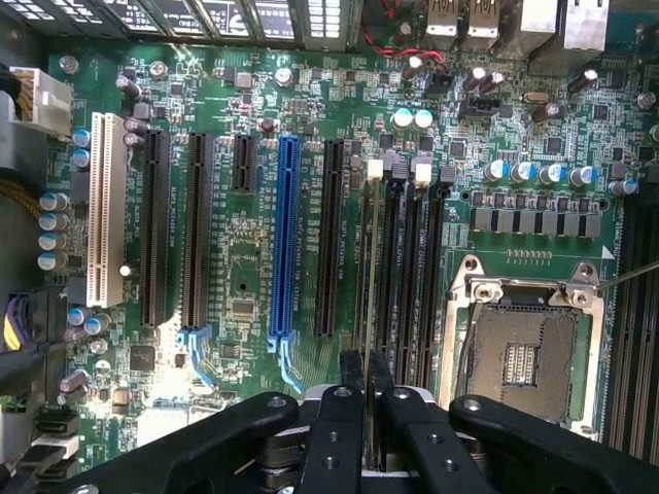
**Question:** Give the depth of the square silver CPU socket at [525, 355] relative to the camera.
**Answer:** 193mm

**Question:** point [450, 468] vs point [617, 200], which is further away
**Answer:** point [617, 200]

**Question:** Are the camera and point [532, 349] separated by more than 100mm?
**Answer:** yes

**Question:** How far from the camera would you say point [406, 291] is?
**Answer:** 189mm

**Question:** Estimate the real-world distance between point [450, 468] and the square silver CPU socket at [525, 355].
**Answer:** 136mm

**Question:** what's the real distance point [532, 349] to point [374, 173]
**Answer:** 114mm

